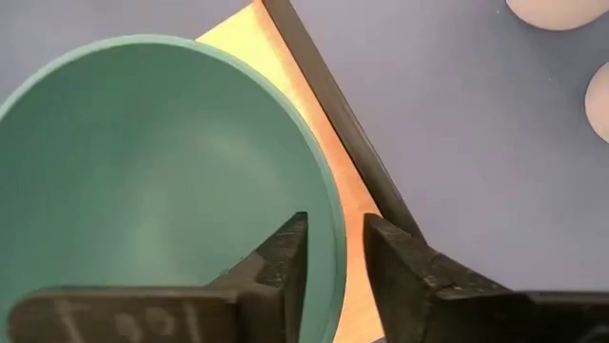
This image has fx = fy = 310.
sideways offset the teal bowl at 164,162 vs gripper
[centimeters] I'd say 8.0 cm to the left.
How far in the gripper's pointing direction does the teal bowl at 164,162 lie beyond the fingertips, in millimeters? 46 mm forward.
